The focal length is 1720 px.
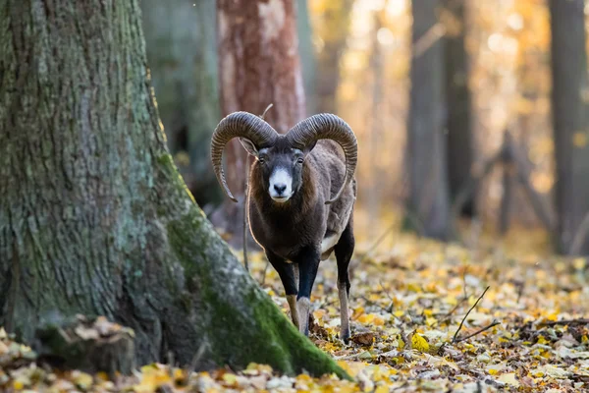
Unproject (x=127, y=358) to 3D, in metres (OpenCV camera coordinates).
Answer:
(-1.07, 1.04, 11.05)

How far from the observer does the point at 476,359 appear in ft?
53.1

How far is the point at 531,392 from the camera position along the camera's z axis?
14.1 meters

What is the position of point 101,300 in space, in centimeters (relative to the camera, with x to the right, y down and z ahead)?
(-134, 72, 1197)

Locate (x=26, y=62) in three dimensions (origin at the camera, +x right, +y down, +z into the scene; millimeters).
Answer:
(-1869, -936, 12039)

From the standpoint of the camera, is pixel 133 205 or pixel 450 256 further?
pixel 450 256

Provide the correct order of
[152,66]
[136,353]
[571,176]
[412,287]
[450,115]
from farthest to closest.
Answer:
[450,115] > [571,176] > [152,66] > [412,287] > [136,353]

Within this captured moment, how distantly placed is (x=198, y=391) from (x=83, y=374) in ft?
2.69

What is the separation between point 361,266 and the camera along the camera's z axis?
27.3m

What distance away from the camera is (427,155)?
170ft

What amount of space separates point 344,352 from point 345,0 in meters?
63.7

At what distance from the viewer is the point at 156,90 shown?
33375 millimetres

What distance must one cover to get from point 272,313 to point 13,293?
6.61ft

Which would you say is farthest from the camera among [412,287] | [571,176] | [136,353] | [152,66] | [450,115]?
[450,115]

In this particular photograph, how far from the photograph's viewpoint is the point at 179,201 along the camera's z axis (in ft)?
42.2

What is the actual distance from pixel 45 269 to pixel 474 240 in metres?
37.9

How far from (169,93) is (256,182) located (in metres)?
16.6

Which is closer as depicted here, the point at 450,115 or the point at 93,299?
the point at 93,299

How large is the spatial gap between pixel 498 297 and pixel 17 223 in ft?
43.7

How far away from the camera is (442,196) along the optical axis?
169 feet

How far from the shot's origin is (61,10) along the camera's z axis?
12.0 meters

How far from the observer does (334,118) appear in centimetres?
1692

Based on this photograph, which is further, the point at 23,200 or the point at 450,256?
the point at 450,256
